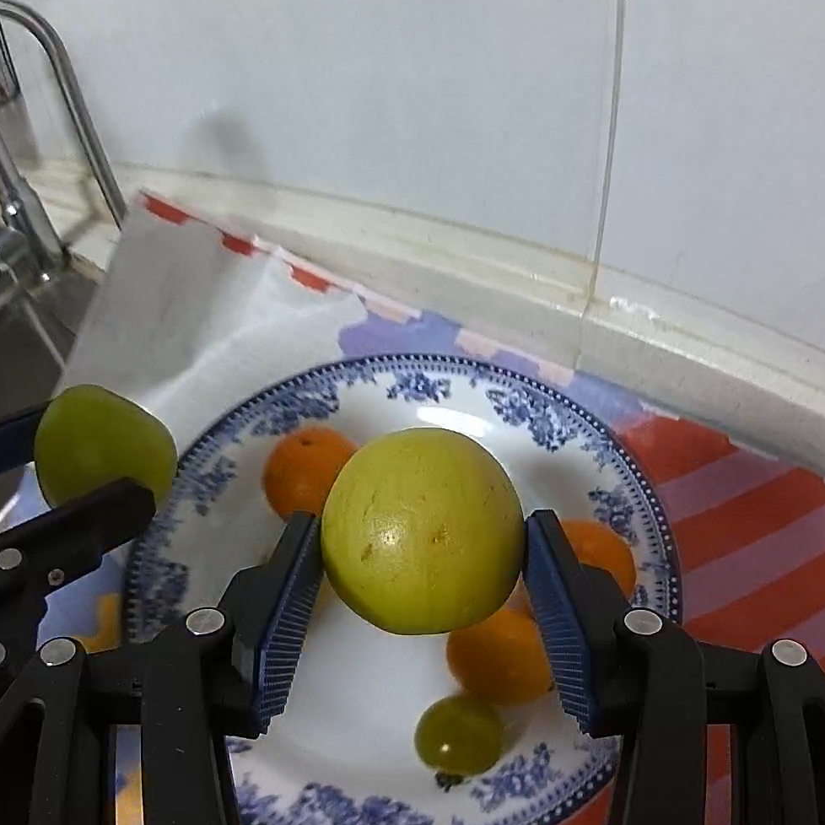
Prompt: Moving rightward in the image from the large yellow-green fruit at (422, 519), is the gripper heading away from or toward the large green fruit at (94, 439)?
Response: Away from.

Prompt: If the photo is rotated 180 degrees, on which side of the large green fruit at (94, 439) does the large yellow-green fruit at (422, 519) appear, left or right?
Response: Left.

